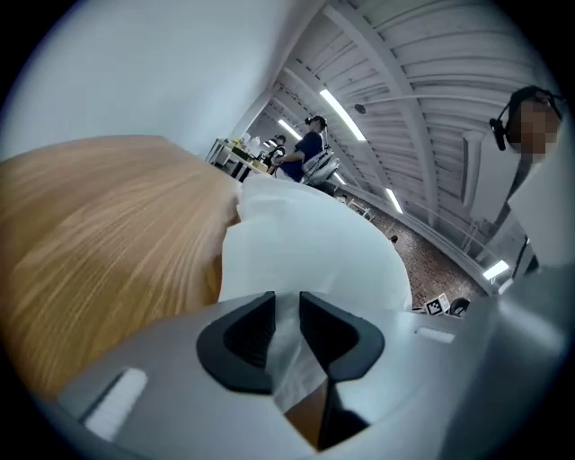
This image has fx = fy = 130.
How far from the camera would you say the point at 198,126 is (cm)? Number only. 114.5
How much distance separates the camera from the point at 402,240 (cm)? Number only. 377.0
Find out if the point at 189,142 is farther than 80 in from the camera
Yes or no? No.
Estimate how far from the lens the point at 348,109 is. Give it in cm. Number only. 222.5
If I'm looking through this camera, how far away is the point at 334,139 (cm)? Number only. 402.6
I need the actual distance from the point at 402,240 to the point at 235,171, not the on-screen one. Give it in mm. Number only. 5196
